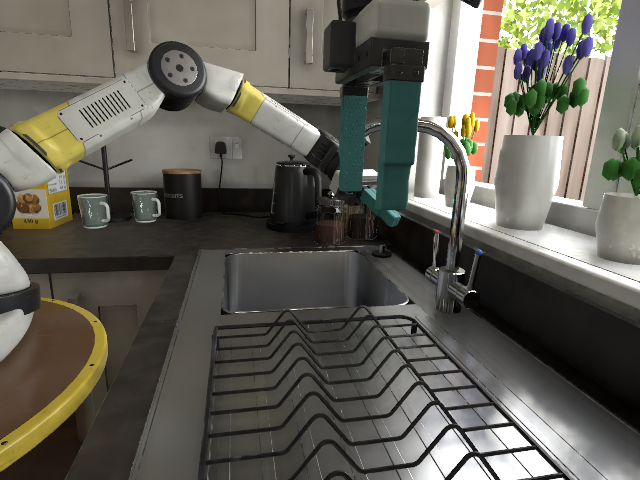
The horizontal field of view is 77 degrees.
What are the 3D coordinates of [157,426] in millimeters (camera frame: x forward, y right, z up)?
(413, -167, -192)

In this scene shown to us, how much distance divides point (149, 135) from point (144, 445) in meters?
1.338

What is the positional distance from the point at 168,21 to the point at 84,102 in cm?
63.4

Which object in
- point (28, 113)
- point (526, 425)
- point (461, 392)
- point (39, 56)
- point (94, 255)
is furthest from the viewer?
point (28, 113)

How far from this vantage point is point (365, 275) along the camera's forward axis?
103.1cm

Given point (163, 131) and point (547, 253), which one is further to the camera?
point (163, 131)

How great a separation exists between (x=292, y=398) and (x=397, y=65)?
364 millimetres

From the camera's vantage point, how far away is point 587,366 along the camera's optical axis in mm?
533

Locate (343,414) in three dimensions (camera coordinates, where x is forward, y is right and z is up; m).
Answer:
(0.440, 0.026, -0.191)

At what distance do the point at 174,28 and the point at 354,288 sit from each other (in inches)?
35.52

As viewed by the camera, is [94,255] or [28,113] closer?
[94,255]

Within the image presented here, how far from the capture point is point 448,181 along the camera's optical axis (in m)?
0.972

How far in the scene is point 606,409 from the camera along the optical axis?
1.514ft

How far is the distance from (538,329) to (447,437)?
0.299 metres

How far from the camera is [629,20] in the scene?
640 millimetres

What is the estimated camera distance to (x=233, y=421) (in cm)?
42.4

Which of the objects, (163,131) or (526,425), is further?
(163,131)

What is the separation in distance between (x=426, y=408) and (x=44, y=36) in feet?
4.320

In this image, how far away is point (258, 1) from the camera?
1175 millimetres

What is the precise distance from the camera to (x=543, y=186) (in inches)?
27.98

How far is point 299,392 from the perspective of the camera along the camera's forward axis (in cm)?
47.4

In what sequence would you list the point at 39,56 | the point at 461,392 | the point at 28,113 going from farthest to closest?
the point at 28,113 → the point at 39,56 → the point at 461,392

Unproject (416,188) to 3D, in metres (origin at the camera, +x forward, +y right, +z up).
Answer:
(1.144, 0.274, 0.146)
